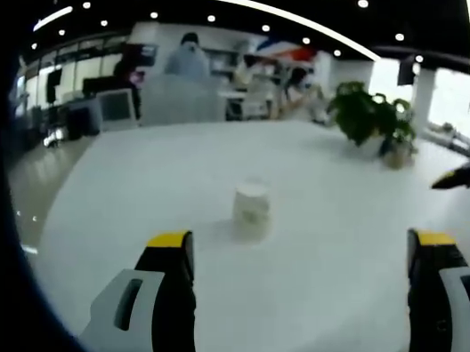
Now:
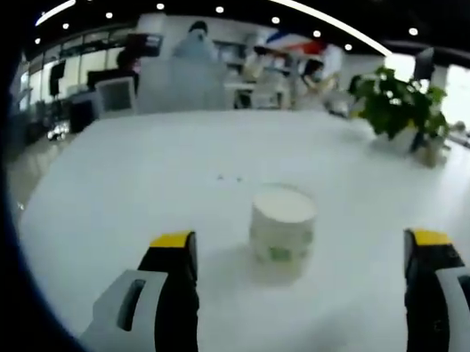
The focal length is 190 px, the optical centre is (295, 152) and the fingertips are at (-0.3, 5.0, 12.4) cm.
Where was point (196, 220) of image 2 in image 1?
[192, 220]
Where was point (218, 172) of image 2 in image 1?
[210, 178]
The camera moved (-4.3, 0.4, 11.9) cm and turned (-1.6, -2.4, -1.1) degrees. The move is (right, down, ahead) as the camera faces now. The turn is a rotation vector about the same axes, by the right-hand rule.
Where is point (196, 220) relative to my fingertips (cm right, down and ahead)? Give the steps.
Same point in image 1: (192, 220)
Lens distortion: too large to triangulate
Depth: about 20.6 cm
Right of the camera: about -12.6 cm
Down from the camera: about 8.7 cm
Offset = (right, down, depth) - fingertips = (-12.6, 8.7, 20.6) - (-0.3, 5.0, 12.4) = (-12.3, 3.7, 8.2) cm
Between the fingers? no
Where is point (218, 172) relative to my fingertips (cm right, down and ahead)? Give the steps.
Same point in image 1: (210, 178)
Lens distortion: small
Without the rotation = (210, 178) rotated by (1.6, 2.4, 1.1) degrees = (219, 171)
Parallax in x = 219 - 218 = 1 px, too small to triangulate
Depth: about 32.4 cm
Right of the camera: about -14.0 cm
Down from the camera: about 3.7 cm
Offset = (right, down, depth) - fingertips = (-14.0, 3.7, 32.4) - (-0.3, 5.0, 12.4) = (-13.7, -1.3, 20.0) cm
Between the fingers? no
